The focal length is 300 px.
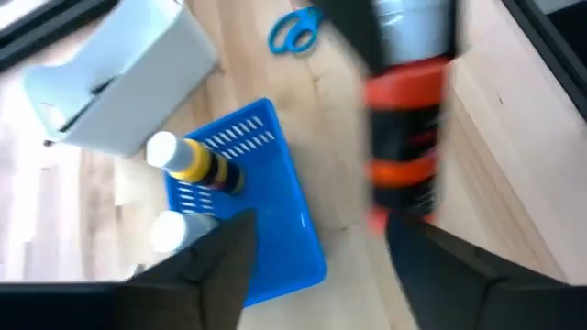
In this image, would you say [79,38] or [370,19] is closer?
[370,19]

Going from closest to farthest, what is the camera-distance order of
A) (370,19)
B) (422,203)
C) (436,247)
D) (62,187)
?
(436,247) < (370,19) < (422,203) < (62,187)

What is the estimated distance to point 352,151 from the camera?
0.888ft

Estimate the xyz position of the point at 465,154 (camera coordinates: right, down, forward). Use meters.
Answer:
(0.137, -0.011, 0.239)

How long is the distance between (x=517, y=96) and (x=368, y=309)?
209 mm

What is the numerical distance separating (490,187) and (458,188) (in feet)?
0.073

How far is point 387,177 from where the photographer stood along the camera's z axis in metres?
0.121

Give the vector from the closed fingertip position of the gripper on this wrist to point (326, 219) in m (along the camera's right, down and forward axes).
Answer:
(0.017, 0.026, 0.151)

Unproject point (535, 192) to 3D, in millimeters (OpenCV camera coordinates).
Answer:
(176, 18, 217)

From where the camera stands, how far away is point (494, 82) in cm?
24.8

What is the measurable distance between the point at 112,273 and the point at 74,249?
0.069 metres

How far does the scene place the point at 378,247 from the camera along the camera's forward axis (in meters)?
0.241

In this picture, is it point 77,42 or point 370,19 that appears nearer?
point 370,19

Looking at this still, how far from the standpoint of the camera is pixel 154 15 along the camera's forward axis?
1.254 feet

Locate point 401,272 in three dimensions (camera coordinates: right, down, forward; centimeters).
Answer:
(3.4, 3.3, 9.4)

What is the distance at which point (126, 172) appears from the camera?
352mm

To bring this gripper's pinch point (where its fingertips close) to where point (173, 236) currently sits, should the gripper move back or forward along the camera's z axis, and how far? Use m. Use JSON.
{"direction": "forward", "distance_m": 0.075}

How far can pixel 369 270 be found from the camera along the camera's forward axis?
23.8 centimetres

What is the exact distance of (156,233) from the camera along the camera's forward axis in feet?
0.622

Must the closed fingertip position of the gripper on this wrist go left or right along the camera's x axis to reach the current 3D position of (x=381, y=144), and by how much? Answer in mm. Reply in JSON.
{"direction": "right", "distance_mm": 23}

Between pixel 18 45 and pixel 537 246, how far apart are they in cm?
73.0

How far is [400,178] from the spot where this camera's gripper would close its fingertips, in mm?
36

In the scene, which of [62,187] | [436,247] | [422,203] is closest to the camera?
[436,247]

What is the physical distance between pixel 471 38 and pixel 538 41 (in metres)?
0.050

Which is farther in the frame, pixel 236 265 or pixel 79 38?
pixel 79 38

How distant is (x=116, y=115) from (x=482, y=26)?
36.1cm

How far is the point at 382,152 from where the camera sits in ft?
0.387
